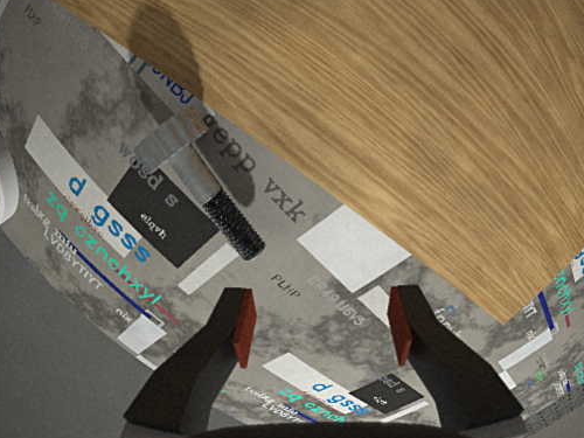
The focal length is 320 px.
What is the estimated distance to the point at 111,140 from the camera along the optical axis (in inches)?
6.82

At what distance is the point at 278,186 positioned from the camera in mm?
179

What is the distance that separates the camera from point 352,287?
209 millimetres

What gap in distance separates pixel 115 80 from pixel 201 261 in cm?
12.9

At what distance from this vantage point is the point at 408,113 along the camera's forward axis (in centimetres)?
15.2

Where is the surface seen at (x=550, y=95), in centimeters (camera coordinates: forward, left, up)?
(13.4, -15.4, 7.5)

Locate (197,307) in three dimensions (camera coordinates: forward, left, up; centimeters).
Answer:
(23.0, 7.3, -6.8)

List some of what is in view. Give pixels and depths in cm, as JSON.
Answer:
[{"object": "bolt", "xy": [197, 178], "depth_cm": 15.2}]

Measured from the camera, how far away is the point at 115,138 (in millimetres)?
172

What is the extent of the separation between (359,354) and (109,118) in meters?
0.253

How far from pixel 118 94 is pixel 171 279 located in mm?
133

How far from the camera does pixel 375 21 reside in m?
0.132

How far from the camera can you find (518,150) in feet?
0.502

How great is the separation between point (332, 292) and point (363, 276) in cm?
2.5

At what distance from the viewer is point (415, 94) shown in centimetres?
14.7
